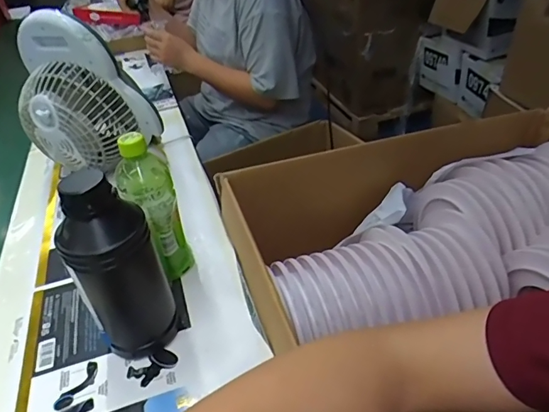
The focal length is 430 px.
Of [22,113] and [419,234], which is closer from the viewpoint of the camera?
[419,234]

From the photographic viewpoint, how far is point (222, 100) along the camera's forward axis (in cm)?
129.7

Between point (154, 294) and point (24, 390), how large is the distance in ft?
0.577

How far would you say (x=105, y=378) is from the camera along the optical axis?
483 millimetres

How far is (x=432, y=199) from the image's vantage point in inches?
28.02

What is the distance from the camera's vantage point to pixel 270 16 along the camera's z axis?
3.421 feet

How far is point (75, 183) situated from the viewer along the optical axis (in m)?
0.397

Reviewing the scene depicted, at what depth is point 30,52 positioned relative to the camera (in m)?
0.714

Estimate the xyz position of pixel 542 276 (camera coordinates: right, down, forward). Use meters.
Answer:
(0.338, 0.089, 0.546)

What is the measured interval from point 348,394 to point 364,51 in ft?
6.585

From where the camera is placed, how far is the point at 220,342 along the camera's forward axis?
1.683 ft

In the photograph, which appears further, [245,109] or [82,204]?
[245,109]

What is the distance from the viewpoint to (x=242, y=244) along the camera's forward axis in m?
0.583

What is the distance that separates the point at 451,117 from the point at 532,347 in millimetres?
2058

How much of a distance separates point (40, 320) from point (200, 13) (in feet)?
3.329

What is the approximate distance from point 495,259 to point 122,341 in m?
0.482

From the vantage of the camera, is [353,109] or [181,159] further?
[353,109]

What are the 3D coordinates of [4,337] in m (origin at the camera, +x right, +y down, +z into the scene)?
(-0.338, 0.164, 0.541)

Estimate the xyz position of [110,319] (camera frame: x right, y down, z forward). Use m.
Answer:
(-0.175, 0.120, 0.460)

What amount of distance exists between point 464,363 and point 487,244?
31.6 centimetres

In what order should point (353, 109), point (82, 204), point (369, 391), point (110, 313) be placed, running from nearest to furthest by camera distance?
point (369, 391) → point (82, 204) → point (110, 313) → point (353, 109)

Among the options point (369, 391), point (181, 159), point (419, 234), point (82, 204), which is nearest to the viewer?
point (369, 391)

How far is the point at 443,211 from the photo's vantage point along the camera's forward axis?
2.199ft
